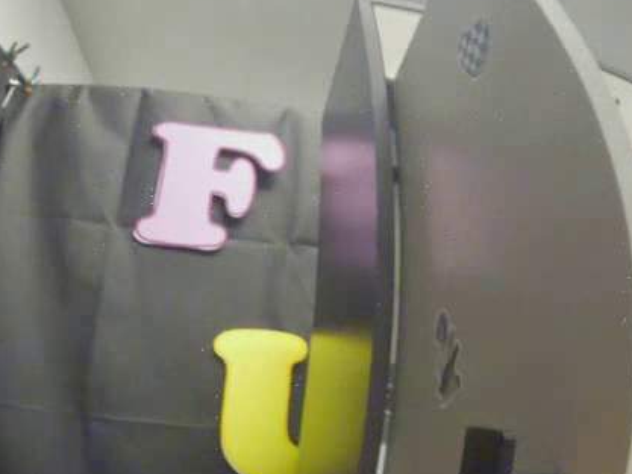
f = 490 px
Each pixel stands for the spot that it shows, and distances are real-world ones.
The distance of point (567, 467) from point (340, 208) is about 46.0 centimetres.
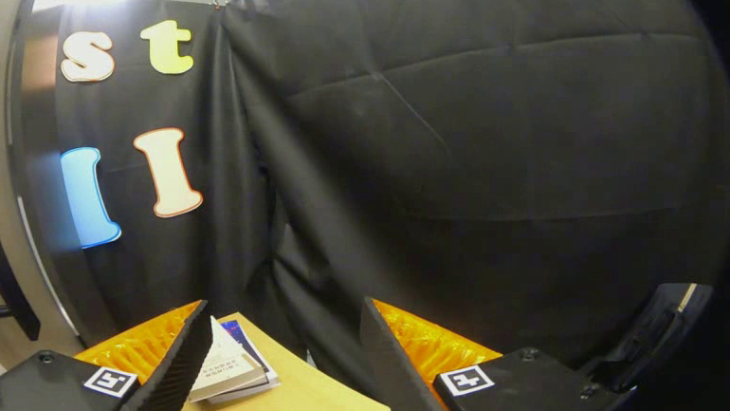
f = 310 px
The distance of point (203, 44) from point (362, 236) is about 98.8 centimetres.
